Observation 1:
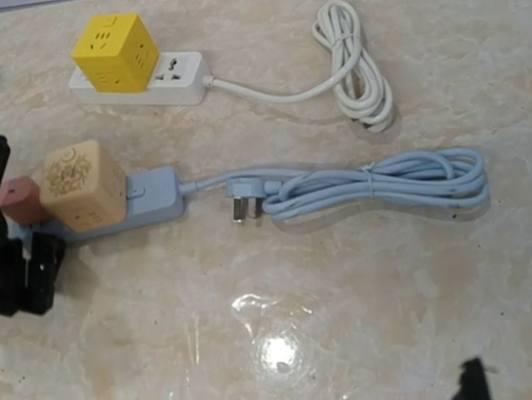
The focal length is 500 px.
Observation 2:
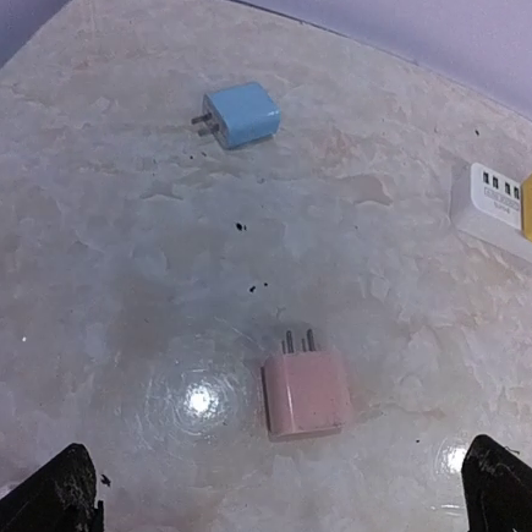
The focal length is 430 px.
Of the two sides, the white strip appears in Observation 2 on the right.
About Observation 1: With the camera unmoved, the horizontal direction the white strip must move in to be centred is right.
